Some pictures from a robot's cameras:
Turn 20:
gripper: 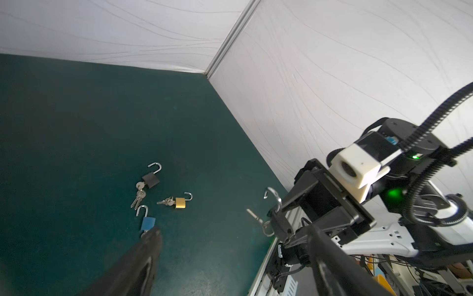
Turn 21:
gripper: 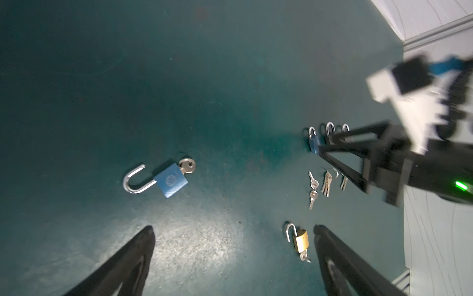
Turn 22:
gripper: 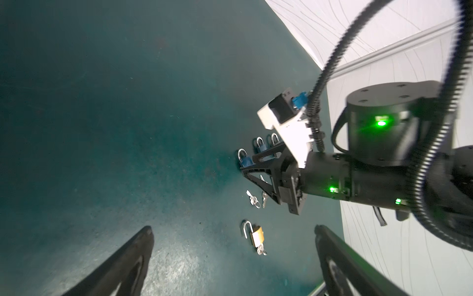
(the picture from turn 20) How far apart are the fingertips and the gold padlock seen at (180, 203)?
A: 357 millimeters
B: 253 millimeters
A: 357 millimeters
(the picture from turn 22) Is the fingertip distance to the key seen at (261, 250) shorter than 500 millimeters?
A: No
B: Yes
B: Yes
